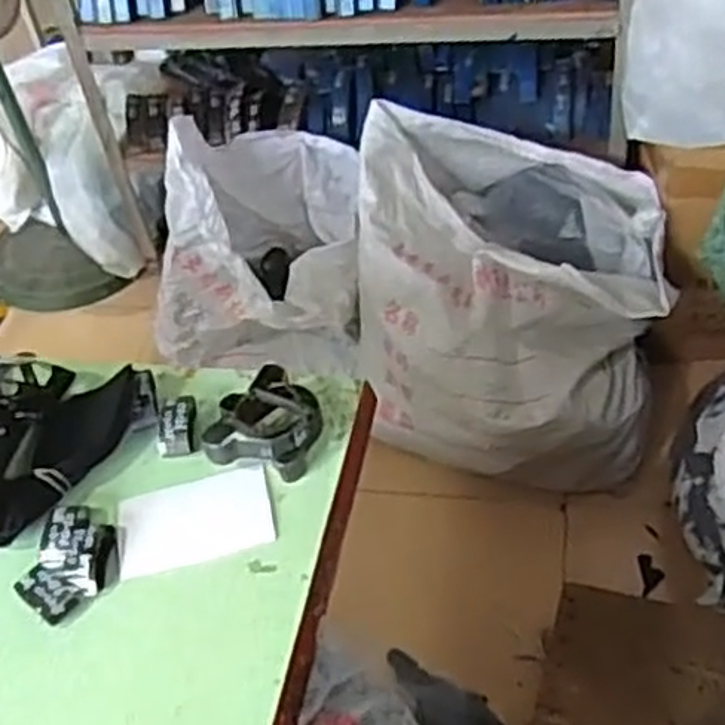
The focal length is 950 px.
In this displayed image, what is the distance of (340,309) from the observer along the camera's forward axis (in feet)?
5.884

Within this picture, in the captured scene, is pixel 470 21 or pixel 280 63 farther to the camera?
pixel 280 63

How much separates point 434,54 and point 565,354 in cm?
76.9

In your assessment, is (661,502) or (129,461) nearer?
(129,461)

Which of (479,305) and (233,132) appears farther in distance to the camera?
(233,132)

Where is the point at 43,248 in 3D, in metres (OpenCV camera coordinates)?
(-0.795, -0.284, 2.390)

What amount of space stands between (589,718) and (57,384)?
2.895 ft

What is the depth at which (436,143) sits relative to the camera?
1.722 m

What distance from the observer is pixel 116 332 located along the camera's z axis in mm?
2192

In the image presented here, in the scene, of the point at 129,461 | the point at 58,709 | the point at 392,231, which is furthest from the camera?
the point at 392,231

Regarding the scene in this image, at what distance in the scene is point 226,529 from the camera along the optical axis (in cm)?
95.3

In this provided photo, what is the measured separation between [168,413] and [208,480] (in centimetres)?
10.1

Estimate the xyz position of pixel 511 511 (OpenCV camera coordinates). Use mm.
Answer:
(285, 285, 1803)

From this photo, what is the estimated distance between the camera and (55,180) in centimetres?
229.5

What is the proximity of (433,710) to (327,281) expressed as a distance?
811 mm

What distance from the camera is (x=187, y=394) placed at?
108.0cm

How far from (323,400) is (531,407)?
2.218 ft

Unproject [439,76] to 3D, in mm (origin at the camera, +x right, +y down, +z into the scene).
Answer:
(155, -578, 1909)

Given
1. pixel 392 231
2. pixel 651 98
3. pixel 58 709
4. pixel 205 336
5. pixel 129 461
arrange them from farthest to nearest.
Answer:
pixel 205 336, pixel 392 231, pixel 651 98, pixel 129 461, pixel 58 709

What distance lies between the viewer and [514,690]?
155.1 centimetres

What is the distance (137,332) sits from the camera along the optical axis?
7.130 feet

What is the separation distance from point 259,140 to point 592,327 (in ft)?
2.372

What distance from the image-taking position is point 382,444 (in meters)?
1.824
